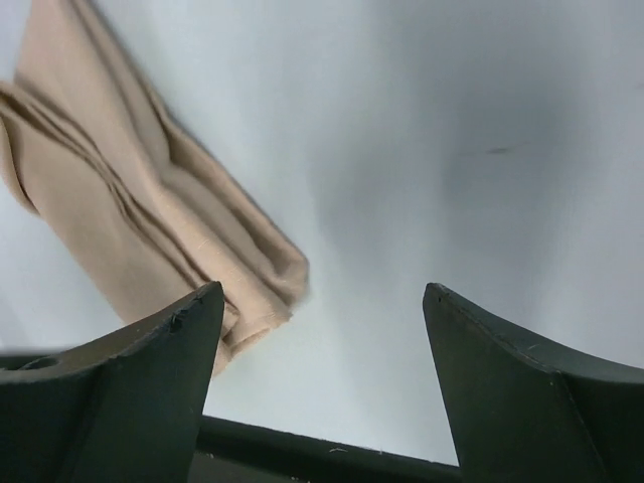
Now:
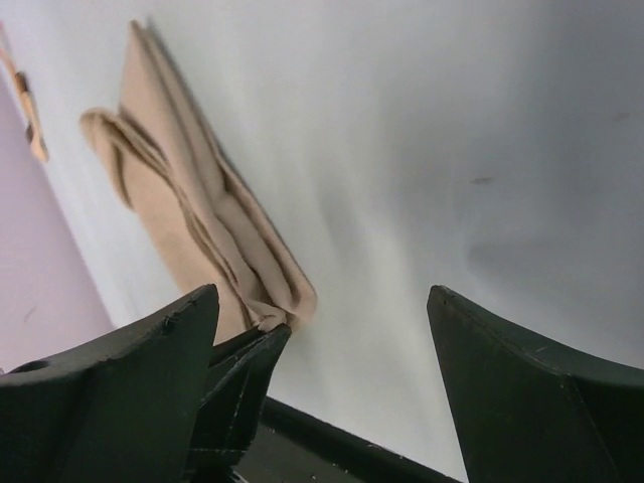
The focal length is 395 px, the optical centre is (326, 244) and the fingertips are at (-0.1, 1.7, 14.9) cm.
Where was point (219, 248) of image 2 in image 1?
[172, 233]
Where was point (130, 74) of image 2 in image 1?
[35, 30]
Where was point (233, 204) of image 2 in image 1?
[184, 174]
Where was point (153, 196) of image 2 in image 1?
[66, 186]
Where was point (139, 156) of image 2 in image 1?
[45, 132]
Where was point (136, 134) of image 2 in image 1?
[40, 105]
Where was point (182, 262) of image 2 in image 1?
[113, 263]
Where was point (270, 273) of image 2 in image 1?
[242, 246]
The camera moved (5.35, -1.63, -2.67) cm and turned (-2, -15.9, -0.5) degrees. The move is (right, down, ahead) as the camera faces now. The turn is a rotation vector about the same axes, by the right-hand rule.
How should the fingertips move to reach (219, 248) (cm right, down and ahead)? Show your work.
Match in image 1: (172, 233)
Lens distortion: small
Without the rotation = (172, 233) rotated by (2, 15.9, 0.5) degrees = (289, 219)
Shift in x = 289 − 219 = 70 px
Pixels from centre = 289 − 326 = -37 px
Depth = (focal length × move right − pixels from centre × move ahead) ÷ shift = (395 × 5.35 − (-37) × (-2.67)) ÷ 70 = (2113.25 − 98.79) ÷ 70 = 2014.46 ÷ 70 = 28.8 cm
Right of the camera = (x − centre x) × depth ÷ focal length = (219 − 326) × 28.8 ÷ 395 = -7.8 cm
Down from the camera = (y − centre y) × depth ÷ focal length = (248 − 244) × 28.8 ÷ 395 = 0.3 cm
From the fingertips = (right, down, depth) − fingertips = (-7.8, 0.3, 28.8) − (-0.1, 1.7, 14.9) = (-7.7, -1.4, 13.9) cm
Would the fingertips close on that exact spot? no
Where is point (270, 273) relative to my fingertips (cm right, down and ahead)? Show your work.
Match in image 1: (242, 246)
Lens distortion: small
Without the rotation = (242, 246) rotated by (2, 15.9, 0.5) degrees = (353, 232)
Shift in x = 353 − 270 = 83 px
Pixels from centre = 353 − 326 = 27 px
Depth = (focal length × move right − pixels from centre × move ahead) ÷ shift = (395 × 5.35 − 27 × (-2.67)) ÷ 83 = (2113.25 − (-72.09)) ÷ 83 = 2185.34 ÷ 83 = 26.3 cm
Right of the camera = (x − centre x) × depth ÷ focal length = (270 − 326) × 26.3 ÷ 395 = -3.7 cm
Down from the camera = (y − centre y) × depth ÷ focal length = (273 − 244) × 26.3 ÷ 395 = 1.9 cm
From the fingertips = (right, down, depth) − fingertips = (-3.7, 1.9, 26.3) − (-0.1, 1.7, 14.9) = (-3.6, 0.2, 11.4) cm
Would the fingertips close on that exact spot? no
